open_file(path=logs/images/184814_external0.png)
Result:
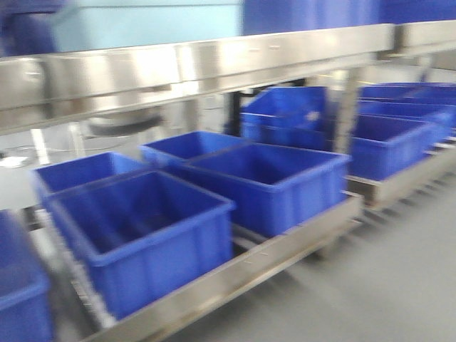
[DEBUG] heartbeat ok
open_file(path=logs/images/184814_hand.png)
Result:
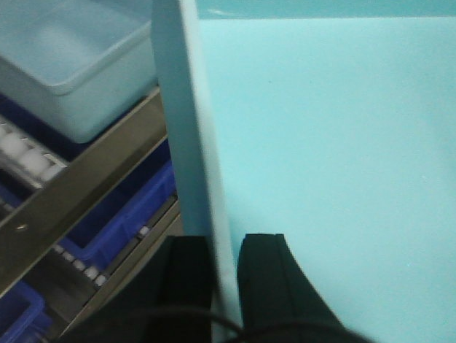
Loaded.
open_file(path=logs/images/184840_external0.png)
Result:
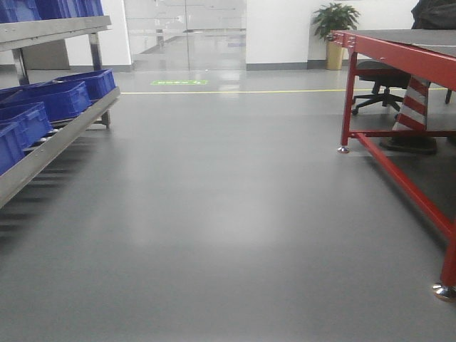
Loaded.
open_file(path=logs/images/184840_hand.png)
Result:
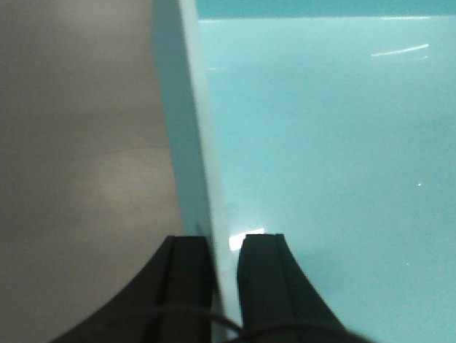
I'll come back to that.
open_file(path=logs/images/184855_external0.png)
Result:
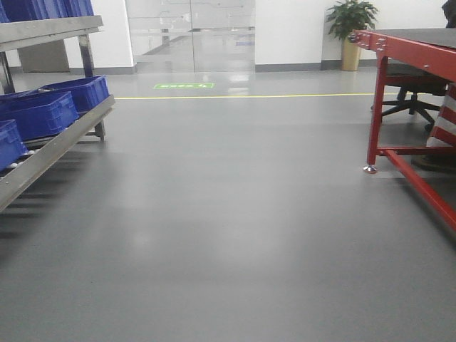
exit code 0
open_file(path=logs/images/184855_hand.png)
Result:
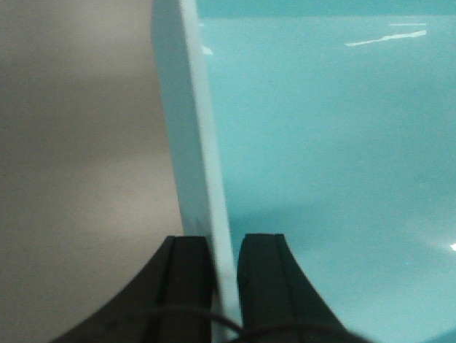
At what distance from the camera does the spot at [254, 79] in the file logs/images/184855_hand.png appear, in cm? 18.7 cm
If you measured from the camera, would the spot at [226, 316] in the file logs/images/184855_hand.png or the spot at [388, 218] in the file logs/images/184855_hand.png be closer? the spot at [226, 316] in the file logs/images/184855_hand.png
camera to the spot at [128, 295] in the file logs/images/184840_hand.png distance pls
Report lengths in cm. 8.0 cm
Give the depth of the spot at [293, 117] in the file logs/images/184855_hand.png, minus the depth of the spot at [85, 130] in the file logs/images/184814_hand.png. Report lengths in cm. -20.4 cm
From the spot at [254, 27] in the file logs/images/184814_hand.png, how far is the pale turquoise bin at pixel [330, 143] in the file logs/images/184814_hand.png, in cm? 8.5 cm
